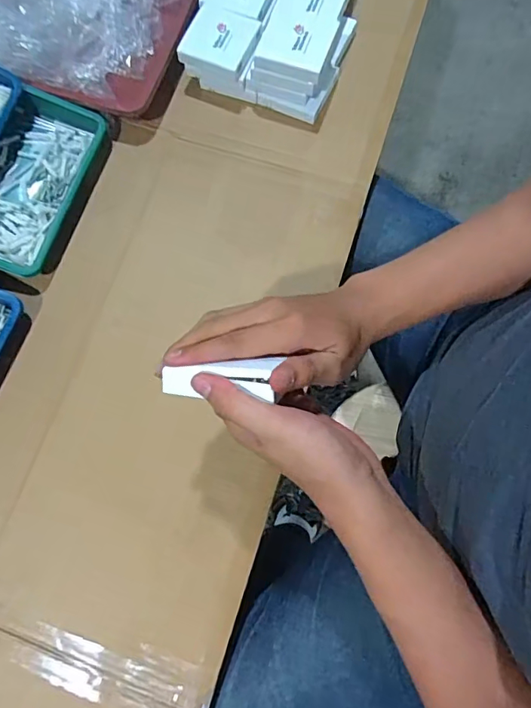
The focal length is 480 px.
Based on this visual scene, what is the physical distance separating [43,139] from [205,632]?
2.030 ft

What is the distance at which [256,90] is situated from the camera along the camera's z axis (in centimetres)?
60.8

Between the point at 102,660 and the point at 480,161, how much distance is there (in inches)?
59.74

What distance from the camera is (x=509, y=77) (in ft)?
5.012

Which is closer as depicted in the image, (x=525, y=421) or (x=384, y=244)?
(x=525, y=421)

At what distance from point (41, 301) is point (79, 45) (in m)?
0.353

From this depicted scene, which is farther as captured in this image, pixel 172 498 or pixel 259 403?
pixel 172 498

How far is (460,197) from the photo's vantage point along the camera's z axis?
56.76 inches

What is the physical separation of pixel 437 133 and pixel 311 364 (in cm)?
140.3

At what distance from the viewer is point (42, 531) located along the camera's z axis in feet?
1.810

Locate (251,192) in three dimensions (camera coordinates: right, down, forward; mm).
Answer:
(-19, -215, 622)

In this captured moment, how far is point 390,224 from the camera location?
618 mm

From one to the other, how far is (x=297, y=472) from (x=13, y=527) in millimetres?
394

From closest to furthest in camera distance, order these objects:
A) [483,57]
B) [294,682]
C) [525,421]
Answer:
[525,421], [294,682], [483,57]

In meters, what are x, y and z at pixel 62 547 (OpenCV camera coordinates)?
(-0.228, 0.215, 0.551)

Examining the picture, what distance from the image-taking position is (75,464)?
0.585 metres

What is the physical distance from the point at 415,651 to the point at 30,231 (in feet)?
1.872

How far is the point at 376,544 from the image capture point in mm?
314

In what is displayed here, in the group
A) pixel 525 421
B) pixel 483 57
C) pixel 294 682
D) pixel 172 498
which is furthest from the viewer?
pixel 483 57

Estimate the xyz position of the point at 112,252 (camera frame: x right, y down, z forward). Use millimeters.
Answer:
(-200, -133, 607)

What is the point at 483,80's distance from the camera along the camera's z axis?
1.527 meters

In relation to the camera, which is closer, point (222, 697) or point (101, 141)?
point (222, 697)

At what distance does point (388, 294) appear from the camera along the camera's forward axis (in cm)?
39.7
